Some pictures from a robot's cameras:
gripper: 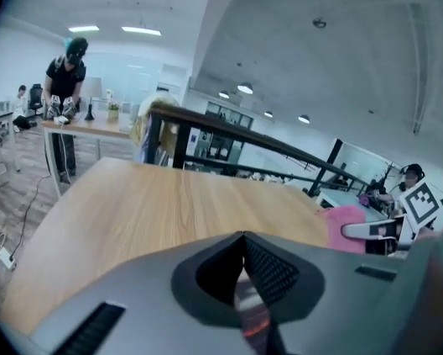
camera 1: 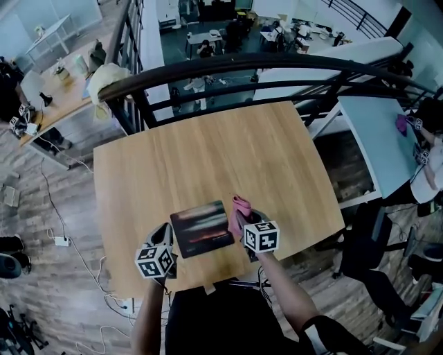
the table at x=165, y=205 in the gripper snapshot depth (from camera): 367 mm
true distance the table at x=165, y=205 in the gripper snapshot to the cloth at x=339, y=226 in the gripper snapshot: 437 mm
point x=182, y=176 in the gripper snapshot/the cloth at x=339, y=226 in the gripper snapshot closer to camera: The cloth at x=339, y=226 in the gripper snapshot
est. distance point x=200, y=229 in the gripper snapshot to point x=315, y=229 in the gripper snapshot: 473 mm
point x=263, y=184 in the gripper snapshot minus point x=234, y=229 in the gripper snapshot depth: 357 mm
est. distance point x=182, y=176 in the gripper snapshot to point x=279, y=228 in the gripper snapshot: 437 mm
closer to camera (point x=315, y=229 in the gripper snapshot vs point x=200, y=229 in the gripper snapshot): Point x=200, y=229 in the gripper snapshot
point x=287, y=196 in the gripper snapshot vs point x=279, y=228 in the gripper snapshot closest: Point x=279, y=228 in the gripper snapshot
